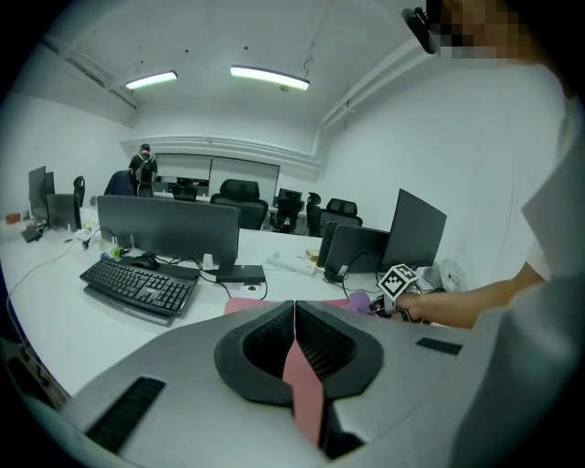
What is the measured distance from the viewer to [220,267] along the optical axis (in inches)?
19.47

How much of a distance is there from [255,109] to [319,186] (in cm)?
238.7

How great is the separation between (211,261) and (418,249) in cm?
101.5

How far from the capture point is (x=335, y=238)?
57.9 cm

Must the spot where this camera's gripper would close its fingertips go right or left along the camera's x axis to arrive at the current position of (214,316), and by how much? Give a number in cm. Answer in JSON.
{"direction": "left", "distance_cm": 22.2}

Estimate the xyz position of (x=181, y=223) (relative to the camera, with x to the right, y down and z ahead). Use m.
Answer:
(-0.431, -0.039, 0.443)

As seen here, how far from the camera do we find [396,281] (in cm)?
28.9

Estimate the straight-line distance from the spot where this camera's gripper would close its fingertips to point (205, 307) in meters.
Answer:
0.373

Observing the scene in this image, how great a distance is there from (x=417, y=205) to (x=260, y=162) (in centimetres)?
343.1

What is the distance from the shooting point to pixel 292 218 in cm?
281.6

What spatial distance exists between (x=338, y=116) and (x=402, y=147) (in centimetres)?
155.4

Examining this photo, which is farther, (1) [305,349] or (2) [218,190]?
(2) [218,190]

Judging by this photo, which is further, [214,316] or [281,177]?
[281,177]

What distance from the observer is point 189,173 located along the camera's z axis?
290.9cm

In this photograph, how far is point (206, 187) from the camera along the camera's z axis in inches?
121.59

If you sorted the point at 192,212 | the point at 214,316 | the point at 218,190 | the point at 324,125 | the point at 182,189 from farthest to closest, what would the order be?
1. the point at 218,190
2. the point at 324,125
3. the point at 182,189
4. the point at 192,212
5. the point at 214,316

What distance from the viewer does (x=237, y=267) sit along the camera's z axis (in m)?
0.524

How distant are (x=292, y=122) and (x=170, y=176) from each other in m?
3.422

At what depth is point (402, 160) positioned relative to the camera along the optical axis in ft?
4.063

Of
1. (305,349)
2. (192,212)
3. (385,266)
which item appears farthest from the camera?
(385,266)

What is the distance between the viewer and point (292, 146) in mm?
2847

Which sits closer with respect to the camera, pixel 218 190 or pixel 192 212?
pixel 192 212

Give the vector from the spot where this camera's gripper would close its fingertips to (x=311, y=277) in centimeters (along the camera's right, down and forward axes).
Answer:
(7.0, 14.4, 49.0)

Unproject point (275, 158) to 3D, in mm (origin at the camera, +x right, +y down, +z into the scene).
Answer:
(-445, -1827, 3091)

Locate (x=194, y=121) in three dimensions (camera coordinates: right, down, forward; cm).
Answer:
(-228.3, -258.6, 221.4)

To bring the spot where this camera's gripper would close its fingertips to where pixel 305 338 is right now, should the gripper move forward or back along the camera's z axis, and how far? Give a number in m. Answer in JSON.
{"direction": "back", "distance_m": 0.021}

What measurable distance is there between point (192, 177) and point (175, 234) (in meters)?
3.620
